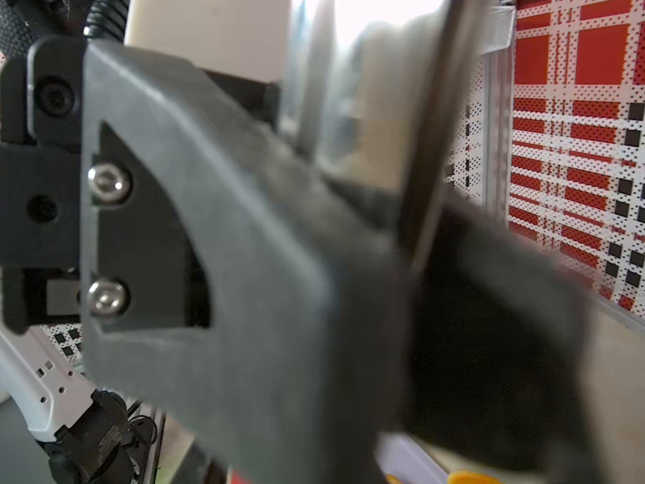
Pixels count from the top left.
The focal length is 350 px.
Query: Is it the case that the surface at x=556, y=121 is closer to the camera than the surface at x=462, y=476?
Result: no
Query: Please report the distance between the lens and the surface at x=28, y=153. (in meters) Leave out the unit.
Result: 0.070
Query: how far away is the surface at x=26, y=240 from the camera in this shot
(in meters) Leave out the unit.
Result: 0.073
